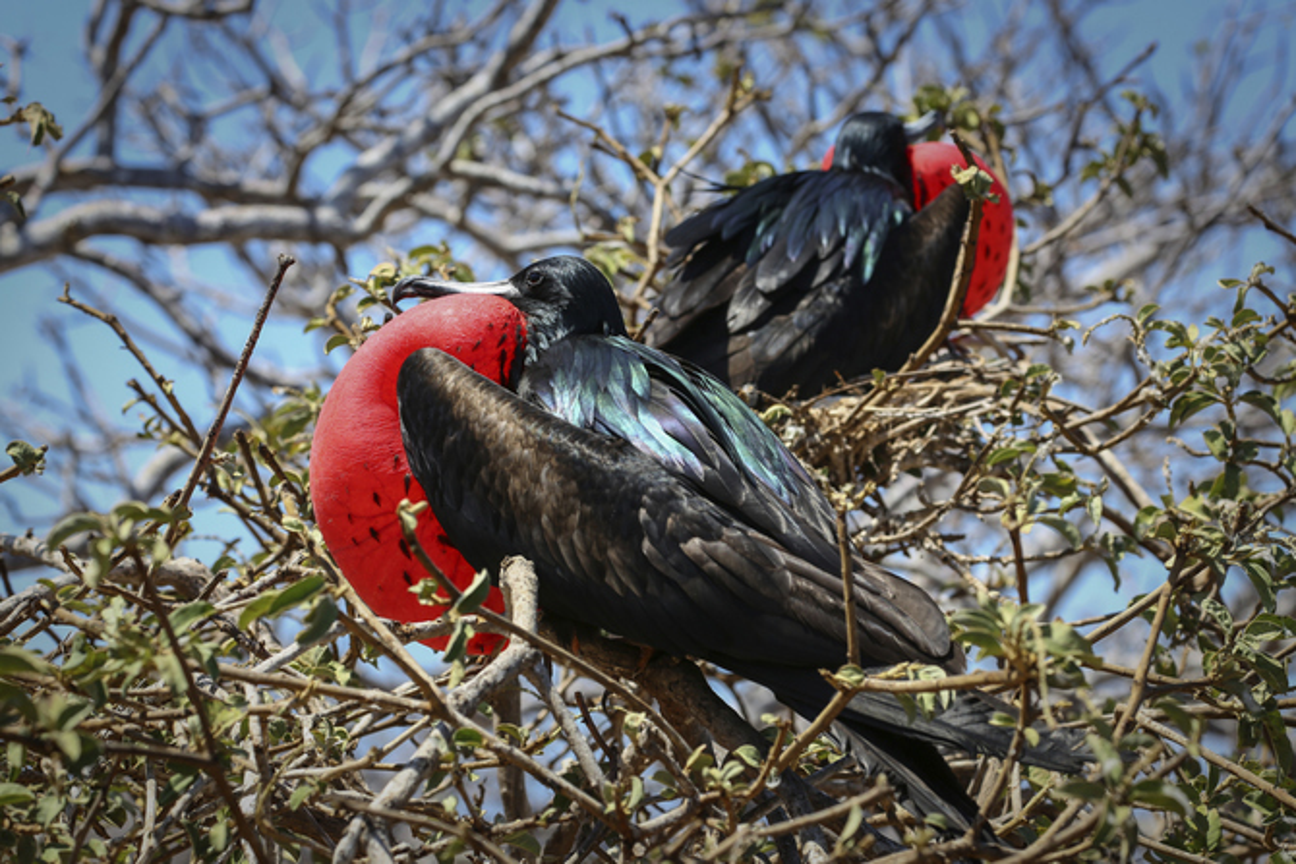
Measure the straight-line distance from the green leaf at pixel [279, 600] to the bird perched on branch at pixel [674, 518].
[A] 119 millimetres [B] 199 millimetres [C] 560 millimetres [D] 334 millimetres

[D]

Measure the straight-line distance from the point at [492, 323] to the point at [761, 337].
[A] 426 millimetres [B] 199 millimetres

[A]

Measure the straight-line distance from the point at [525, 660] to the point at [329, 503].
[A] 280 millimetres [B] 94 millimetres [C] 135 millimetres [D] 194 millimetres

[A]

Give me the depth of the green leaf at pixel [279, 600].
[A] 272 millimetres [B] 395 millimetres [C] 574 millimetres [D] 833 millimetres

[D]

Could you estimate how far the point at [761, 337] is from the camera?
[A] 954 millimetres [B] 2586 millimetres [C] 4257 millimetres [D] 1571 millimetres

[D]

